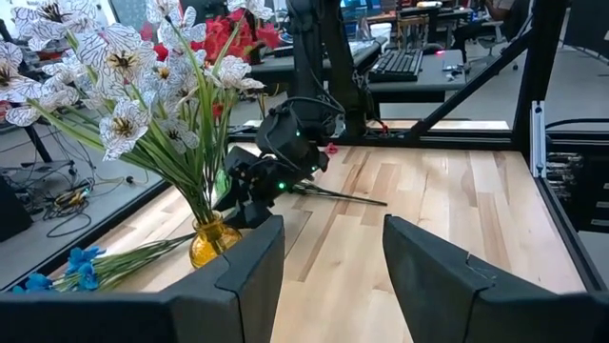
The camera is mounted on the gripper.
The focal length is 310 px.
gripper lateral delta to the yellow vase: Left: 111 millimeters
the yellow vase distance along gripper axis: 198 millimeters
